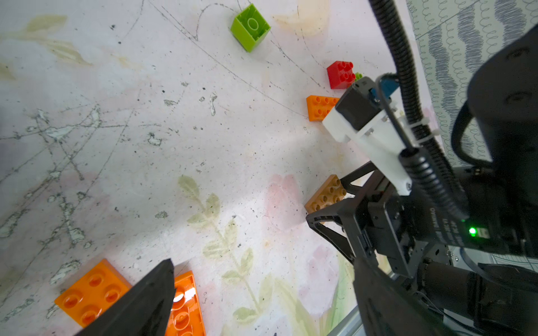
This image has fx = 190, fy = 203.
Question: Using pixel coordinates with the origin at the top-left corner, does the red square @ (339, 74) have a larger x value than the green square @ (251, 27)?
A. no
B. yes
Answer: B. yes

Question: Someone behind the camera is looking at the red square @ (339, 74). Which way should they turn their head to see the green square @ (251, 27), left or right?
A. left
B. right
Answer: A. left

